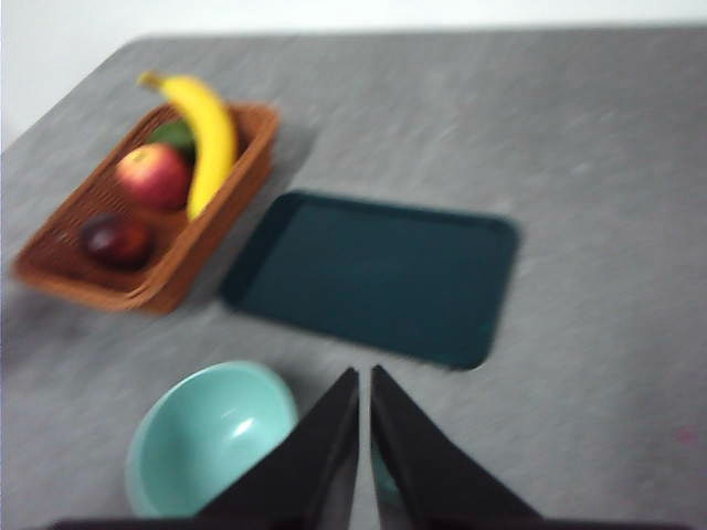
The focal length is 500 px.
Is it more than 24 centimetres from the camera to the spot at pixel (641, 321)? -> Yes
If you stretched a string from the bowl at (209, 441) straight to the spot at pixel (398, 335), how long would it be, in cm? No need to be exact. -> 18 centimetres
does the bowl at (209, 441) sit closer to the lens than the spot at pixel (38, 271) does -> Yes
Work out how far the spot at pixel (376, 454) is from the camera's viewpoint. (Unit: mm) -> 109 millimetres
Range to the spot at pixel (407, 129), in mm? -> 588 millimetres
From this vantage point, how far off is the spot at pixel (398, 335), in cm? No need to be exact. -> 42 centimetres
